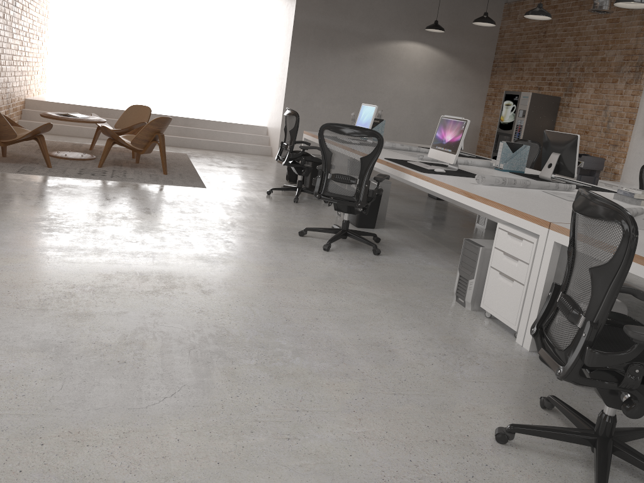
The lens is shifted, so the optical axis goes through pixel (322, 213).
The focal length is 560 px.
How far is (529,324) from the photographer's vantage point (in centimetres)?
328

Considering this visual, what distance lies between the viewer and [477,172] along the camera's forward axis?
541 cm

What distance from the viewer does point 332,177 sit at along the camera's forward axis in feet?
15.8

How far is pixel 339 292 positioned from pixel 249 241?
1.24 metres

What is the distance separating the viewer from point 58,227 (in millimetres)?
4380

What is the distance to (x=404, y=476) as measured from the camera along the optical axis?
2015mm

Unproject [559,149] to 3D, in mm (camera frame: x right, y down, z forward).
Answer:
(2335, -629, 5478)

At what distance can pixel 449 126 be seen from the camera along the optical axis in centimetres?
519

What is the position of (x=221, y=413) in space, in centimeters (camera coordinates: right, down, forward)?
(-40, 81, 224)

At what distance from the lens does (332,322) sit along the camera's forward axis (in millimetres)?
3296

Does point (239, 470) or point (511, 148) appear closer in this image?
point (239, 470)

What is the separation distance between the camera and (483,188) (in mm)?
4232

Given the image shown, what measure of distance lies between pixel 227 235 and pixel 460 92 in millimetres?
7879

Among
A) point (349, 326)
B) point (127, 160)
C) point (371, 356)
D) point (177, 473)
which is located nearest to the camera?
point (177, 473)

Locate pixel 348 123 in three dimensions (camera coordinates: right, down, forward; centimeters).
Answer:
(50, -173, 1073)

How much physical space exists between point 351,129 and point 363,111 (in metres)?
2.59

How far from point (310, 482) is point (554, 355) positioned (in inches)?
68.2

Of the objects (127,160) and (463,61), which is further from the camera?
(463,61)

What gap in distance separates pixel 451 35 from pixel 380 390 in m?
9.68

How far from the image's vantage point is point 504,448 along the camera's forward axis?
2270 millimetres

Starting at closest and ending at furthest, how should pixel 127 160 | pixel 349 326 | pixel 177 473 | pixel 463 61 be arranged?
1. pixel 177 473
2. pixel 349 326
3. pixel 127 160
4. pixel 463 61

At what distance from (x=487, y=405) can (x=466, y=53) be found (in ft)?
31.9

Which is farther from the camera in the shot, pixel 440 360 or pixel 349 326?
pixel 349 326
